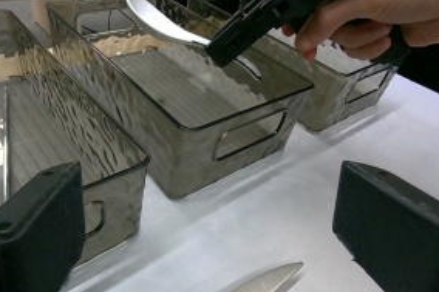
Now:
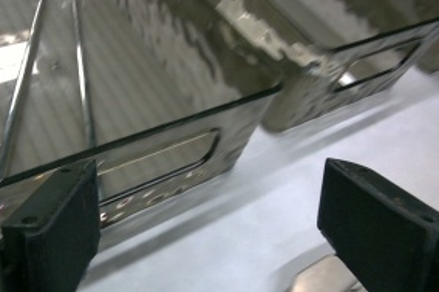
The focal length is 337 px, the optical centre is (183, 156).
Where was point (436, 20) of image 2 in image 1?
[289, 96]
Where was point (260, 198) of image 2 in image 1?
[162, 257]
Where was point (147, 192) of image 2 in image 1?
hidden
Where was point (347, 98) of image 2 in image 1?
[238, 162]
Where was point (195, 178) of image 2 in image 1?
[98, 245]
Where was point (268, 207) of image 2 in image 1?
[169, 264]
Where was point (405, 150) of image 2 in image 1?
[295, 200]
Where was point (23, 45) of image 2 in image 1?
out of view
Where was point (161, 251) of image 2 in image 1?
out of view
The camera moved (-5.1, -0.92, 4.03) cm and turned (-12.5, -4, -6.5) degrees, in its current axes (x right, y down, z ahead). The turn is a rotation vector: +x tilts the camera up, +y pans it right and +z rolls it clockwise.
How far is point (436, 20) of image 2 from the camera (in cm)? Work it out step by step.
In image 1: (289, 96)
Lens distortion: small
Corrected for the turn = (289, 96) rotated by (12.5, 4, 6.5) degrees = (334, 29)
Shift in x = 334 − 436 = -102 px
Pixels from centre = 334 − 183 = 151 px
Depth = (focal length × move right − pixels from centre × move ahead) / shift = (337 × (-5.1) − 151 × 4.03) / (-102) = (-1718.7 − 608.53) / (-102) = -2327.23 / (-102) = 22.8 cm
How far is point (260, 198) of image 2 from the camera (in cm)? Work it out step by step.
In image 1: (162, 257)
Lens distortion: small
Corrected for the turn = (162, 257) rotated by (12.5, 4, 6.5) degrees = (179, 179)
Shift in x = 179 − 260 = -81 px
Pixels from centre = 179 − 183 = -4 px
Depth = (focal length × move right − pixels from centre × move ahead) / shift = (337 × (-5.1) − (-4) × 4.03) / (-81) = (-1718.7 − (-16.12)) / (-81) = -1702.58 / (-81) = 21.0 cm
